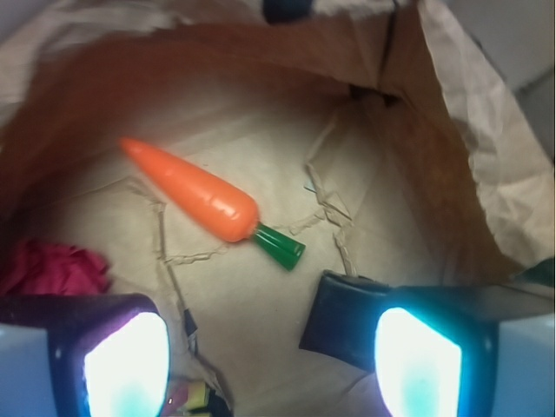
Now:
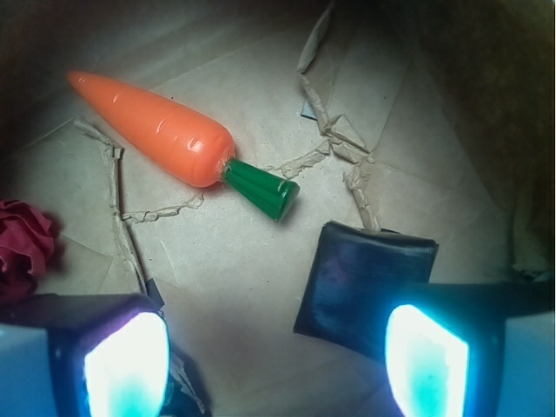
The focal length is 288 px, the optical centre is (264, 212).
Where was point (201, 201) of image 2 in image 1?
[227, 249]
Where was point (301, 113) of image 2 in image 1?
[305, 186]
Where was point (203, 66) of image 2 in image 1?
[232, 142]
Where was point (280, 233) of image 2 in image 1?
[285, 274]
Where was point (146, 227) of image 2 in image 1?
[183, 268]
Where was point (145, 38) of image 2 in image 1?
[186, 115]
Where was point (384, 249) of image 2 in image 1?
[362, 293]
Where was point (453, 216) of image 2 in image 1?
[405, 267]
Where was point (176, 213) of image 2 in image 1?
[208, 258]
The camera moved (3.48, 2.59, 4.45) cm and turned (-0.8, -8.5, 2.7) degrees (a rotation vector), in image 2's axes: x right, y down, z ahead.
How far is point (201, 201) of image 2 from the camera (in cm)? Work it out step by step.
Match in image 1: (227, 249)
Lens distortion: small
Without the rotation = (227, 249) rotated by (0.8, 8.5, -2.7) degrees = (272, 245)
Disparity in x = 272 − 201 = 71 px
Pixels from centre = 272 − 264 = 8 px
Depth = (focal length × move right − pixels from centre × move ahead) ÷ disparity = (288 × 3.48 − 8 × 4.45) ÷ 71 = (1002.24 − 35.6) ÷ 71 = 966.64 ÷ 71 = 13.6 cm
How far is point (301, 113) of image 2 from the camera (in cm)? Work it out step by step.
Match in image 1: (305, 186)
Lens distortion: small
Without the rotation = (305, 186) rotated by (0.8, 8.5, -2.7) degrees = (349, 178)
Disparity in y = 178 − 113 = 65 px
Pixels from centre = 178 − 212 = -34 px
Depth = (focal length × move down − pixels from centre × move ahead) ÷ disparity = (288 × 2.59 − (-34) × 4.45) ÷ 65 = (745.92 − (-151.3)) ÷ 65 = 897.22 ÷ 65 = 13.8 cm
